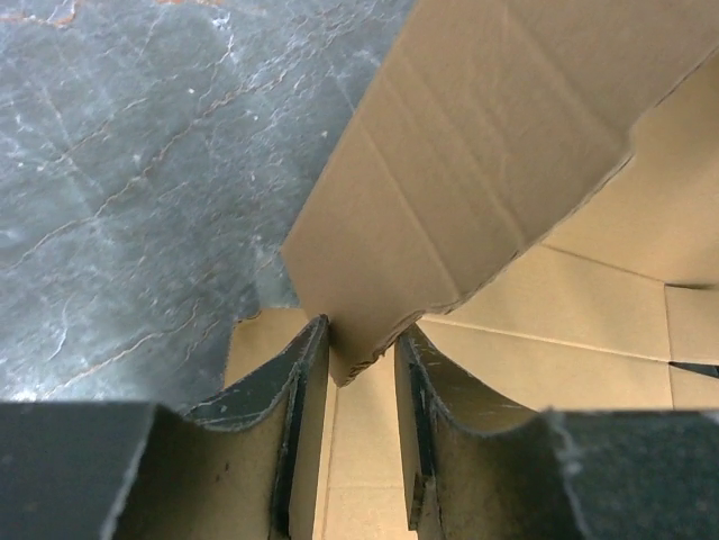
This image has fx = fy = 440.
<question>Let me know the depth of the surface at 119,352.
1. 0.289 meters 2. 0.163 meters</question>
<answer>2.</answer>
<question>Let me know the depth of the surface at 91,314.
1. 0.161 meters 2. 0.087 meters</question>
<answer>1.</answer>
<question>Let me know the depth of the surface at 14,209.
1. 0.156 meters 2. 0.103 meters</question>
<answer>1.</answer>
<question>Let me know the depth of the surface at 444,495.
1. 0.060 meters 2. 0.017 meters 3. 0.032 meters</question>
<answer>1.</answer>
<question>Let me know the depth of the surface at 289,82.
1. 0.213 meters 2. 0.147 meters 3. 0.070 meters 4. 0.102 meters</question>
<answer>1.</answer>
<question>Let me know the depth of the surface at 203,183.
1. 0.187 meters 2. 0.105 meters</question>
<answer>1.</answer>
